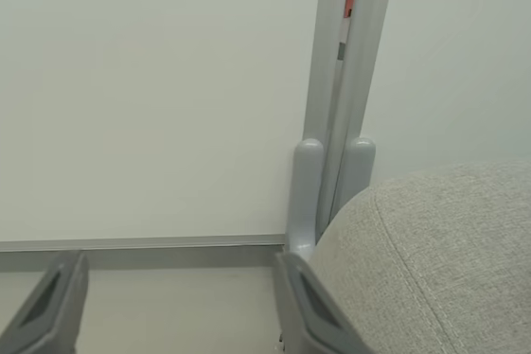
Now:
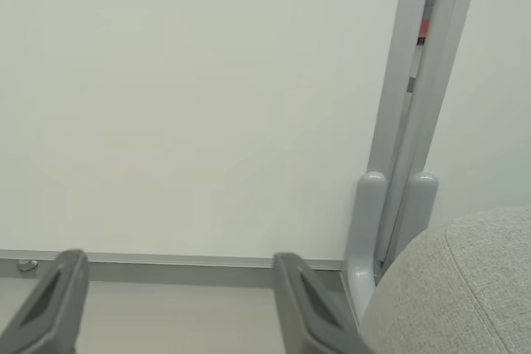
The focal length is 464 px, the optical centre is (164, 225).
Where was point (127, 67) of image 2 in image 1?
[38, 35]
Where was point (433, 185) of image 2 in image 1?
[370, 150]
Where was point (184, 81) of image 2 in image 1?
[102, 49]
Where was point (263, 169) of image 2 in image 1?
[195, 142]
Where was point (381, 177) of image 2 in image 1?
[318, 144]
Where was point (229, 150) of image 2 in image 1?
[158, 122]
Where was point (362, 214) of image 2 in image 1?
[301, 184]
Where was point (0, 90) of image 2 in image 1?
out of view
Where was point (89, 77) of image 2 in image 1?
out of view
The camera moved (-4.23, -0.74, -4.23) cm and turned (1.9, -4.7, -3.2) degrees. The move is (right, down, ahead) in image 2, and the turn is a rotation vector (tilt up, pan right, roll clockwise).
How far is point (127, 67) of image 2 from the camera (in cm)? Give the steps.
In image 1: (38, 35)
Lens distortion: small
Without the rotation = (38, 35) rotated by (-1.9, 4.7, 3.2) degrees = (89, 50)
Shift in x = 89 - 127 = -38 px
Pixels from centre = 89 - 164 = -75 px
Depth = (focal length * move right - pixels from centre * move ahead) / shift = (464 * (-4.23) - (-75) * (-4.23)) / (-38) = (-1962.72 - 317.25) / (-38) = -2279.97 / (-38) = 60.0 cm
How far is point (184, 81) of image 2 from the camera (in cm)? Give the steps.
In image 1: (102, 49)
Lens distortion: small
Without the rotation = (102, 49) rotated by (-1.9, 4.7, 3.2) degrees = (150, 65)
Shift in x = 150 - 184 = -34 px
Pixels from centre = 150 - 164 = -14 px
Depth = (focal length * move right - pixels from centre * move ahead) / shift = (464 * (-4.23) - (-14) * (-4.23)) / (-34) = (-1962.72 - 59.22) / (-34) = -2021.94 / (-34) = 59.5 cm
